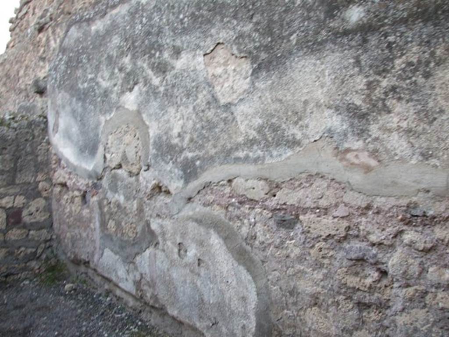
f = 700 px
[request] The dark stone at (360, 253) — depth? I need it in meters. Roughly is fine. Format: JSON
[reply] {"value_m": 3.42}
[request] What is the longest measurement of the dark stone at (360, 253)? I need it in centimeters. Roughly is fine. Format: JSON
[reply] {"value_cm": 16}
